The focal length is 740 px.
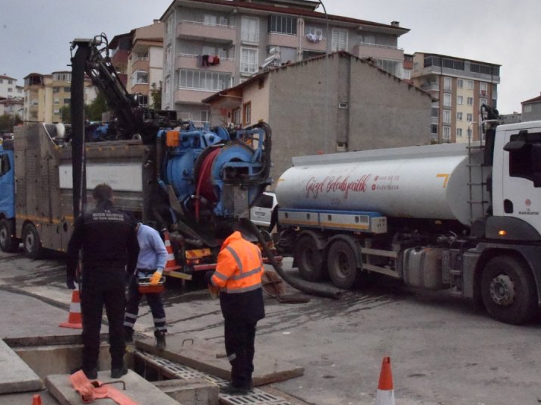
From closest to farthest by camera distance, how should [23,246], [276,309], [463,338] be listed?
[463,338], [276,309], [23,246]

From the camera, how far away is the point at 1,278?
15.2 m

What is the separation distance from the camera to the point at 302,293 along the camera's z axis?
511 inches

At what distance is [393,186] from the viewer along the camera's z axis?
11970 mm

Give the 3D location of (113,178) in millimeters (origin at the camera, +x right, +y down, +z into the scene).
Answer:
(-3028, -462, 14199)

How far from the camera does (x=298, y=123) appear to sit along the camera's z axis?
37813 mm

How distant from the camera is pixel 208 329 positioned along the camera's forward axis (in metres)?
10.2

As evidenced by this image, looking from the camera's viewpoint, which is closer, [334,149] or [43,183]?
[43,183]

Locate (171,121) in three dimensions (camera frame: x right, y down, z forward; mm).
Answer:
(-1940, -1583, 14415)

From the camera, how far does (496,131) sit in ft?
34.0

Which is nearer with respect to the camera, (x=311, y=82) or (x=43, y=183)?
(x=43, y=183)

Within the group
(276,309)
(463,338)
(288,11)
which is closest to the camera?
(463,338)

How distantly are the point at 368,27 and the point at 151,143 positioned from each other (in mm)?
48320

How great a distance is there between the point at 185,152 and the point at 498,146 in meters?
5.43

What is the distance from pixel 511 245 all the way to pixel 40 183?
1101cm

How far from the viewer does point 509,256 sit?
10075mm

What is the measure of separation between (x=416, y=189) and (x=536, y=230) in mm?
2298

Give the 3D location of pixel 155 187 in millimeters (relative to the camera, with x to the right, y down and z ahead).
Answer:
(-2104, -271, 13453)

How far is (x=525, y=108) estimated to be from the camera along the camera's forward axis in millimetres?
25315

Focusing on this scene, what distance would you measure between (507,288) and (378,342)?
82.9 inches

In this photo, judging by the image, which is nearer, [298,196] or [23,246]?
[298,196]

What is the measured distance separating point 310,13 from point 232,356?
2073 inches

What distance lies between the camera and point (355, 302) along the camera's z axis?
1229cm
